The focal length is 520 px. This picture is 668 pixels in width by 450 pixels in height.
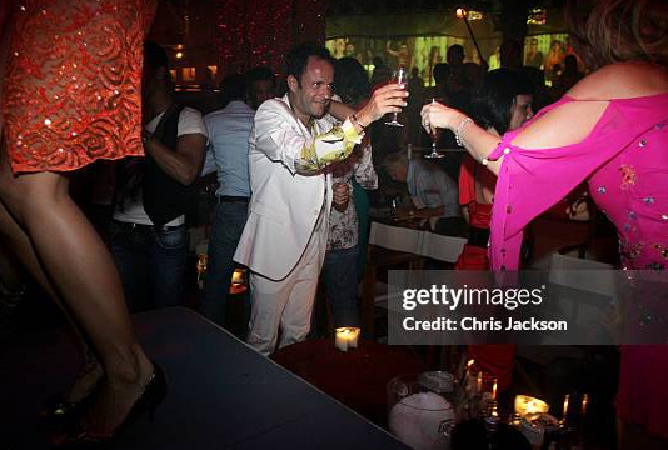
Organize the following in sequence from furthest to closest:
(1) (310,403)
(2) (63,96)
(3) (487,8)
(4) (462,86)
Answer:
(3) (487,8) > (4) (462,86) > (1) (310,403) > (2) (63,96)

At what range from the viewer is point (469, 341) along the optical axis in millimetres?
3083

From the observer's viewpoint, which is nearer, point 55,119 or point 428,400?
point 55,119

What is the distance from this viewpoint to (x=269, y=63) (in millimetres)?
7020

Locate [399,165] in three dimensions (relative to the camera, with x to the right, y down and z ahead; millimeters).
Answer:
(696, -631, 5487)

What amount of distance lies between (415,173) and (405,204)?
1.04ft

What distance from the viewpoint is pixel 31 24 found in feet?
3.62

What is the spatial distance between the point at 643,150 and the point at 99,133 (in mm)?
1465

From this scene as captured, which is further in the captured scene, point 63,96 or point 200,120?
point 200,120

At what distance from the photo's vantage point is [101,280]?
1.15 meters

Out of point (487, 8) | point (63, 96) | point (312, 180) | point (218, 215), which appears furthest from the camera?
point (487, 8)

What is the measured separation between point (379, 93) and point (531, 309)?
180 cm

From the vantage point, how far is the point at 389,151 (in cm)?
607

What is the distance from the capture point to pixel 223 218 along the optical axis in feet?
10.8

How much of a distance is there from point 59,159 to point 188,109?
1793 millimetres

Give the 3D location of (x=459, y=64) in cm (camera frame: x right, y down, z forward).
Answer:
(172, -220, 710)

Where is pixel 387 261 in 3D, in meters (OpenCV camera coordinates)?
(0.37, 0.26, 3.64)

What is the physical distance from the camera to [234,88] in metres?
4.15

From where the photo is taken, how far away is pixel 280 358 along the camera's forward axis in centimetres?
223

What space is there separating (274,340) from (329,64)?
1.46m

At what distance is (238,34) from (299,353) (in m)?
5.74

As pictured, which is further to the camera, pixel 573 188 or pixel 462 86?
pixel 462 86

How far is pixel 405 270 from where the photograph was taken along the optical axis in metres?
4.05
